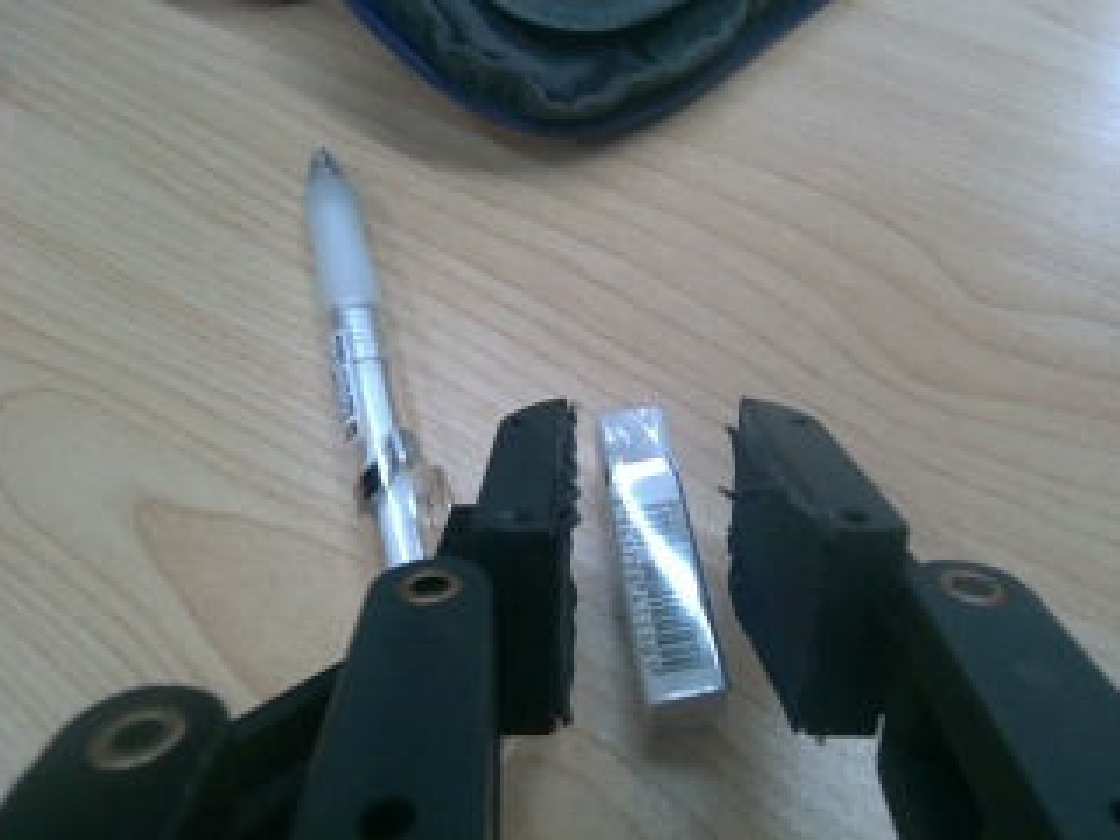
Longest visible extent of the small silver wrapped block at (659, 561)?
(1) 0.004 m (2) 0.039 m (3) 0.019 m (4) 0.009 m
2
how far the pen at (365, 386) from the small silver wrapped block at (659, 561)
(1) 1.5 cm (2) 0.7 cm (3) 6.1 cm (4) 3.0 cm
3
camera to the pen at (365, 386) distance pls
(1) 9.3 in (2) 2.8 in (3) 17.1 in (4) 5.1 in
4
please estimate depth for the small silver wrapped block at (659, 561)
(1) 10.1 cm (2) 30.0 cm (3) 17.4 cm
1
